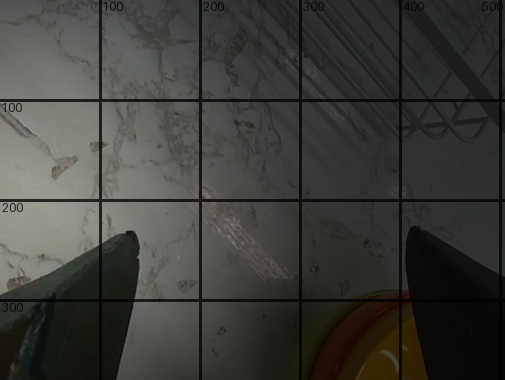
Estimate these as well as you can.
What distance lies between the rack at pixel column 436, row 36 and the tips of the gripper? approx. 149 millimetres
